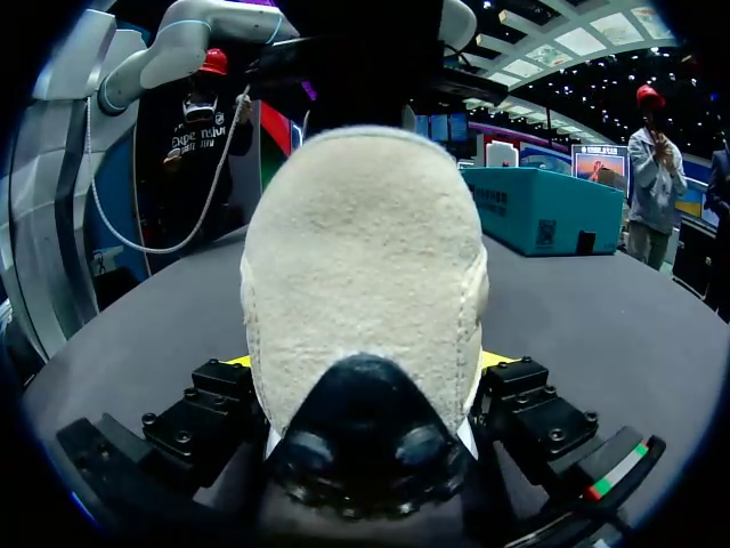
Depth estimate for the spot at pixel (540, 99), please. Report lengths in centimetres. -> I'd say 404.7 centimetres.
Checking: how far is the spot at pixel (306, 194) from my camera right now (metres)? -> 0.060 metres from the camera.
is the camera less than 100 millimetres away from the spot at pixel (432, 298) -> yes
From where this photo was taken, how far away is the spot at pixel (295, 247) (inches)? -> It's about 2.3 inches away.
